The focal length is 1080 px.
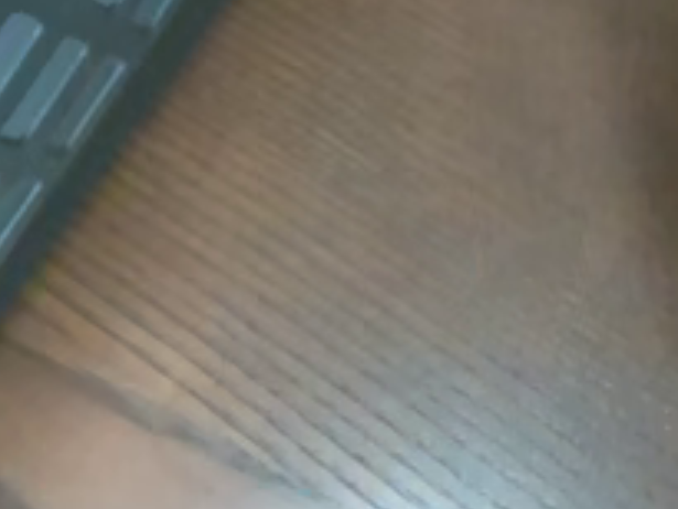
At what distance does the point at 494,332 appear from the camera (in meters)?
0.293

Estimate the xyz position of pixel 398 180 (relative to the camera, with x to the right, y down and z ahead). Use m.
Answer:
(0.018, -0.020, 0.304)

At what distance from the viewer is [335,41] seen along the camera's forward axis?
1.027 feet

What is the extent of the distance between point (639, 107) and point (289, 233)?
0.104 metres

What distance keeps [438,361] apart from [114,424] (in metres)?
0.098

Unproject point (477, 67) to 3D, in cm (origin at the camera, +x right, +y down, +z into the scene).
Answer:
(3.9, -5.1, 30.1)

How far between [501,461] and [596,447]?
1.05 inches

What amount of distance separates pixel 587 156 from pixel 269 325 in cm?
10.1

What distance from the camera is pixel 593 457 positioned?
282mm

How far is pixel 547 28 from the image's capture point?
0.297m

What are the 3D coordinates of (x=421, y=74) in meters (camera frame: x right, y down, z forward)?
(0.024, -0.050, 0.305)

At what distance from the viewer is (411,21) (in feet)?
1.008

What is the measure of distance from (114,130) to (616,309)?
14.6 cm

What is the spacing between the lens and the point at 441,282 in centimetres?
29.8

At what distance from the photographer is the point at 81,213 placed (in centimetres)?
32.9

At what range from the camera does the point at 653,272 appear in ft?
0.927

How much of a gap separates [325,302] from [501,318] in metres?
0.050

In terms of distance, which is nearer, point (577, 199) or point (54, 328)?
point (577, 199)

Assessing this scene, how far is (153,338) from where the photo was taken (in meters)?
0.320

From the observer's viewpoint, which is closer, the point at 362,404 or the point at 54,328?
the point at 362,404
